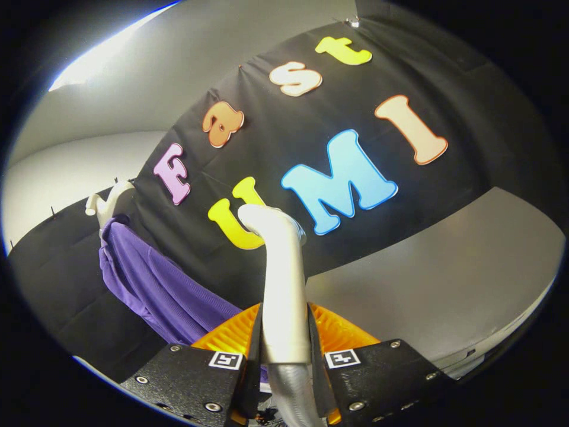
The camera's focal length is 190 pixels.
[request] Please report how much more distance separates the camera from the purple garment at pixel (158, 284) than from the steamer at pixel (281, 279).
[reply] roughly 157 mm
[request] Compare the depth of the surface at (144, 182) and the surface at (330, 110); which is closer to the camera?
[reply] the surface at (330, 110)
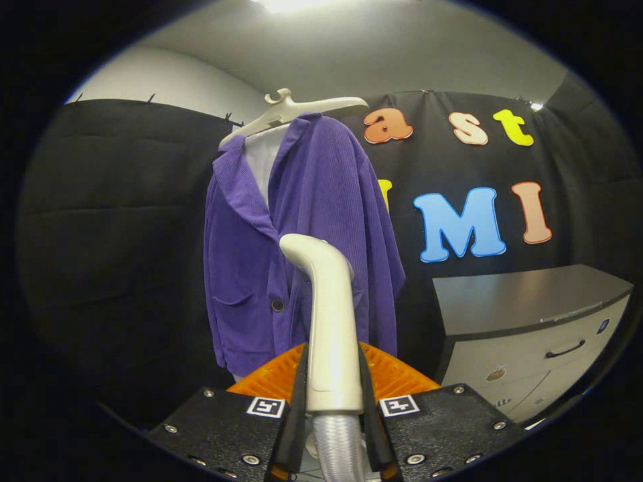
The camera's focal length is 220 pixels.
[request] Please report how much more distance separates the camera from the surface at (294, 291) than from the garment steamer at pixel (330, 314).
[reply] roughly 196 mm
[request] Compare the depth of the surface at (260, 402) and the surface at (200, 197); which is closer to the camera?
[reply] the surface at (260, 402)
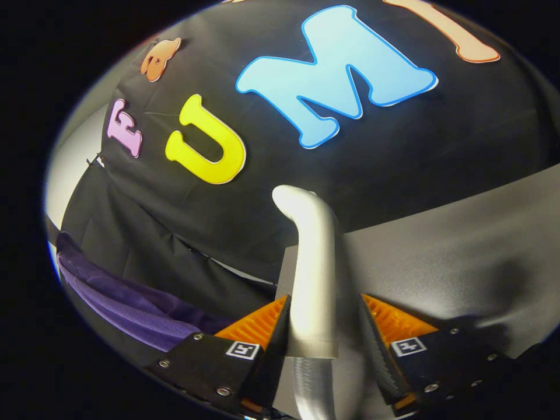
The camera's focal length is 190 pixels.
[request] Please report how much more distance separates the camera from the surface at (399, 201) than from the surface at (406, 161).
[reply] roughly 94 mm
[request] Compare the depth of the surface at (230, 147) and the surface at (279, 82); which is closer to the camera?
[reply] the surface at (279, 82)
